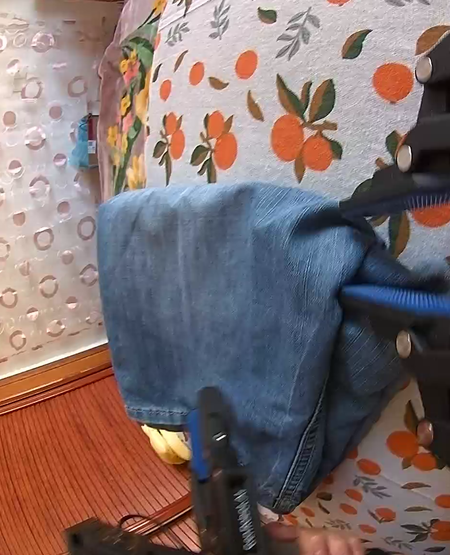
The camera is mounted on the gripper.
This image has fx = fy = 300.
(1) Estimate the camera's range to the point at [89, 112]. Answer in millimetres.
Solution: 1563 mm
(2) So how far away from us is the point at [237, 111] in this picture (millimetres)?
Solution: 201 mm
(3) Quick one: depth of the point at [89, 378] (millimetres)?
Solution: 1215 mm
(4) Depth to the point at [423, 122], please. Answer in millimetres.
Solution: 59 mm
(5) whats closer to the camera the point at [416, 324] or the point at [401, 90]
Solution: the point at [416, 324]
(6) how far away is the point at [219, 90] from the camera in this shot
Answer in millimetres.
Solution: 207 mm
